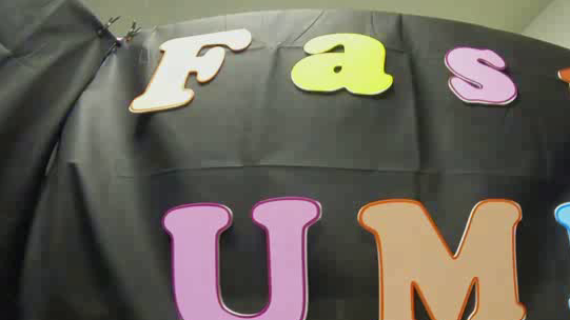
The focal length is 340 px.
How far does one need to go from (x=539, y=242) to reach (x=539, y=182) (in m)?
0.14

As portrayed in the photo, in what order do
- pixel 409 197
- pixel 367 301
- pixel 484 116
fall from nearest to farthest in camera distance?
1. pixel 367 301
2. pixel 409 197
3. pixel 484 116

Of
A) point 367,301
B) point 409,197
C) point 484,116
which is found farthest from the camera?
point 484,116

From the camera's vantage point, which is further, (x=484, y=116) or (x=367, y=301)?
(x=484, y=116)

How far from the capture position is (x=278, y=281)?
0.51 metres

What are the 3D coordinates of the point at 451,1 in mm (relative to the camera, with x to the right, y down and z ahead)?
(801, -1079, 1540)

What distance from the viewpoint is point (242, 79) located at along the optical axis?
743mm

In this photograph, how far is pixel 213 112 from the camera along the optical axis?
0.71m

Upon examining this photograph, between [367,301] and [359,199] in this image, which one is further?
[359,199]

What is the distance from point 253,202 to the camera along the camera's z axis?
0.58 meters

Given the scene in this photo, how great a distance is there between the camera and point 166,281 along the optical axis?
22.08 inches

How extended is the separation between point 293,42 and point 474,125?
0.49m

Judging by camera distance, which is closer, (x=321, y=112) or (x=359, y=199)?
(x=359, y=199)

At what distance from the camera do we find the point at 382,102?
668mm

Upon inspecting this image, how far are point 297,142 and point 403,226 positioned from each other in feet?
0.87

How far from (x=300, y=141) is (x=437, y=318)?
1.425 ft

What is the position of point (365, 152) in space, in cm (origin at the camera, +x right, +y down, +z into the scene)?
(14.5, -1.9, 61.4)

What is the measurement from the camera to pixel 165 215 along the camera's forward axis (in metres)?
0.61

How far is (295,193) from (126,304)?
414mm

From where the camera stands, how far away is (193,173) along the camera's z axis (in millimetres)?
638

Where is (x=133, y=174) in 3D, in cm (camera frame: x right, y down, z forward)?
(-32.4, 1.3, 67.2)

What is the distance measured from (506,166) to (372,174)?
0.882ft

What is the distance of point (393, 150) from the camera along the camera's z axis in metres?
0.61
